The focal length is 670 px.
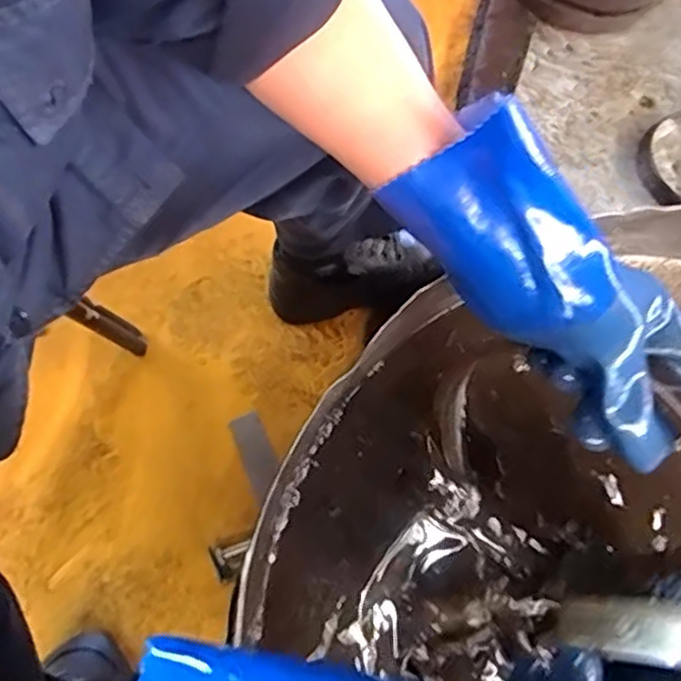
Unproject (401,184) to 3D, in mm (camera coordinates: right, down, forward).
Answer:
(33, -86, 356)

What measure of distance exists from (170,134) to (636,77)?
780 mm

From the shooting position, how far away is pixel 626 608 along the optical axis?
13.75 inches

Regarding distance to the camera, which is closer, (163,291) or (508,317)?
(508,317)

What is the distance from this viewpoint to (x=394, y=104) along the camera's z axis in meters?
0.340

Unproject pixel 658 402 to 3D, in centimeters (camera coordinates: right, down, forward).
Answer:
(16.4, 2.9, 35.7)

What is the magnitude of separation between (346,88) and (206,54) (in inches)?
3.32

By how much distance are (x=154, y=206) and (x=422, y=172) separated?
0.199m

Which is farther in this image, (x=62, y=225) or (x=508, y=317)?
(x=62, y=225)

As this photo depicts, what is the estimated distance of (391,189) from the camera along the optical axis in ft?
1.191

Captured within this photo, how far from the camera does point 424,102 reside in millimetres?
341

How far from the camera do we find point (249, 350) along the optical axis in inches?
32.56

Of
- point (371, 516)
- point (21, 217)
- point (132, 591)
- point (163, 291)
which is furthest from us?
point (163, 291)

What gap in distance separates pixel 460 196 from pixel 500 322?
0.078m

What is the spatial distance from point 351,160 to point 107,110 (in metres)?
0.164

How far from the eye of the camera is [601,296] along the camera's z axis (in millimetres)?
343

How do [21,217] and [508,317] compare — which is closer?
[21,217]

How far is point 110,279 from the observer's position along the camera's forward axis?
836 millimetres

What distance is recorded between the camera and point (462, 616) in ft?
1.453

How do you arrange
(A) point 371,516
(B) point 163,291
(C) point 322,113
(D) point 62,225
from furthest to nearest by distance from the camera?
(B) point 163,291 > (A) point 371,516 > (D) point 62,225 > (C) point 322,113

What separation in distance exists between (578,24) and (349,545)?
0.825m

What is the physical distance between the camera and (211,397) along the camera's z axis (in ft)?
2.665

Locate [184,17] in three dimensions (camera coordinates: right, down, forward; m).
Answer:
(-0.078, -0.161, 0.313)
